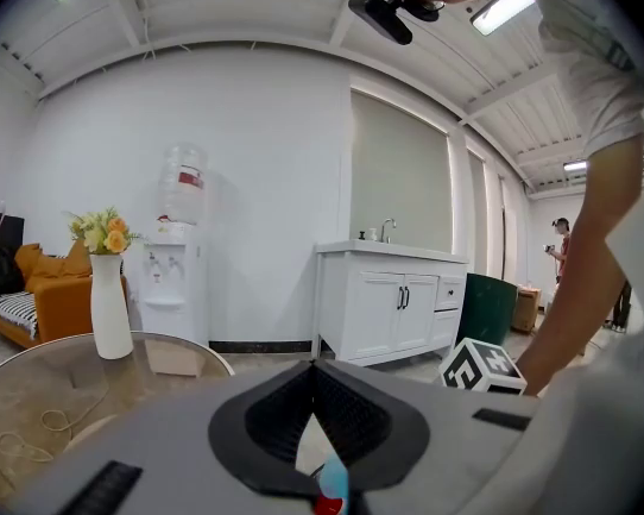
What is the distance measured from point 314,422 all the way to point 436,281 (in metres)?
1.013

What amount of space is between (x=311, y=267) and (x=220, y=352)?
91.7 centimetres

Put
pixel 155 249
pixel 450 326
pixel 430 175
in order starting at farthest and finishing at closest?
pixel 430 175 → pixel 450 326 → pixel 155 249

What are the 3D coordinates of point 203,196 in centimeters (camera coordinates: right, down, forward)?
(-72.0, -38.4, 95.2)

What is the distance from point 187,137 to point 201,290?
1.134 meters

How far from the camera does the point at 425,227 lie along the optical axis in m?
1.761

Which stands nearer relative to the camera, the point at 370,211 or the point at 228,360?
the point at 228,360

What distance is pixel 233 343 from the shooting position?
1.100 m

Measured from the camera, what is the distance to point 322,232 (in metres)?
1.294

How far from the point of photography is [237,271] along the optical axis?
3.664ft

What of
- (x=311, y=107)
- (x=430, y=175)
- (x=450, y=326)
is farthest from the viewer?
(x=430, y=175)

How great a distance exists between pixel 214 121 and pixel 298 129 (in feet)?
2.133

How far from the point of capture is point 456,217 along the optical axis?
6.427 feet

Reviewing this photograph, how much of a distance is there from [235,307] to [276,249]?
1.605 ft

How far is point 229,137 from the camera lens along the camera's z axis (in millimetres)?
1088

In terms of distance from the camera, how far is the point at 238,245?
112.0cm

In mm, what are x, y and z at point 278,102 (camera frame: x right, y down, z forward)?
(-331, -1261, 1186)

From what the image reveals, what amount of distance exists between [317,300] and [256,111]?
1524 mm

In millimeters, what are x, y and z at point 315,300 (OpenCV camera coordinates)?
(-45, 303, 1241)

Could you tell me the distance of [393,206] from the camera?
161.1 cm

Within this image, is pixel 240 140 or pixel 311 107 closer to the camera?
pixel 240 140

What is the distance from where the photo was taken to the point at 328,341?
3.372ft

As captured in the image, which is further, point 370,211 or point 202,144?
point 370,211
